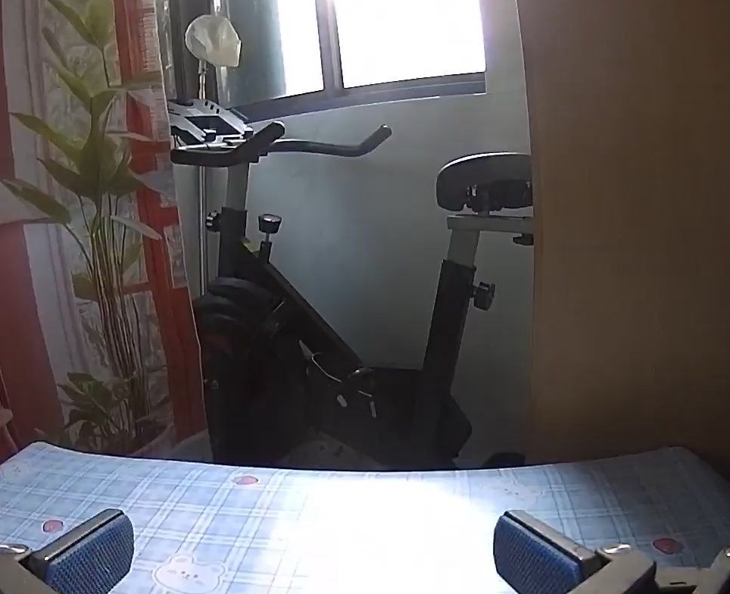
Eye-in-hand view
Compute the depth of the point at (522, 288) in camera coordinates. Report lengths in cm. Approx. 126.8 centimetres
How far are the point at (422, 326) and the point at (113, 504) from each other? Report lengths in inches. Approx. 39.7 inches
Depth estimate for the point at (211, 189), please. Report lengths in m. Approx. 1.664 metres
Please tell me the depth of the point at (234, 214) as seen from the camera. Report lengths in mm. Approx. 1330 millimetres
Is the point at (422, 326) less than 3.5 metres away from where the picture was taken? Yes
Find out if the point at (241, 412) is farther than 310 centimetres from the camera No
